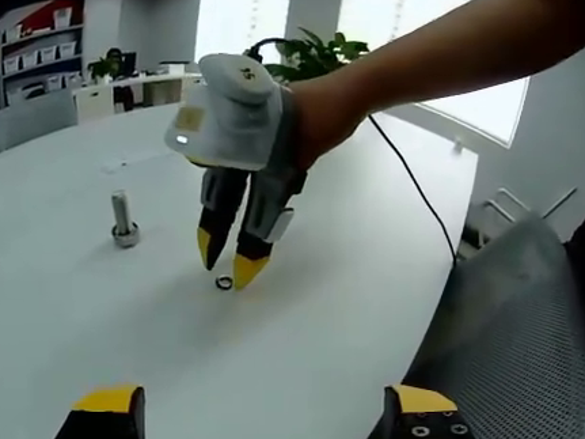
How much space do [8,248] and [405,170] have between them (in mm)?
897

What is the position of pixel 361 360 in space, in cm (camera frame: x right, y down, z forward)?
(6.5, 12.3, 22.9)

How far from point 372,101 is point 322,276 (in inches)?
7.59

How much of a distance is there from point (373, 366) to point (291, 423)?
0.309 ft

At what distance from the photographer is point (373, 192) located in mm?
568

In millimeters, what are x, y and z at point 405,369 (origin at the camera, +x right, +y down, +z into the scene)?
(110, 133, 227)

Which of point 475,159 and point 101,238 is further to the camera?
point 475,159

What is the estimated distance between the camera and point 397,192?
60.2 cm

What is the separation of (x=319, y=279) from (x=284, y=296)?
5.2cm

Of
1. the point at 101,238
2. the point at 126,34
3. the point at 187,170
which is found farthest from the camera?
the point at 126,34

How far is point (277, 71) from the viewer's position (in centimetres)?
85.7

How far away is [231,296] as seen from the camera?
0.266 m

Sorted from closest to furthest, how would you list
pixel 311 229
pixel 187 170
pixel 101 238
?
pixel 101 238
pixel 311 229
pixel 187 170

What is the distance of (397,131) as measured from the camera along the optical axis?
1370 mm

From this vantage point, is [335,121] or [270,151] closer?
[270,151]

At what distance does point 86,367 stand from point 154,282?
0.115 m

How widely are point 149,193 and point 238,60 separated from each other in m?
0.325

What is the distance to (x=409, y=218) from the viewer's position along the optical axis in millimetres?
504

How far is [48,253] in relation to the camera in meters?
0.258

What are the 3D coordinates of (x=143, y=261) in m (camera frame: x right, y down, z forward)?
(-0.163, 0.043, 0.282)

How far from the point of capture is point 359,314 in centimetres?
27.8

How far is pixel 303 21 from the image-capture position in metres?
2.624

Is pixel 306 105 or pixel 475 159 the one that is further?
pixel 475 159
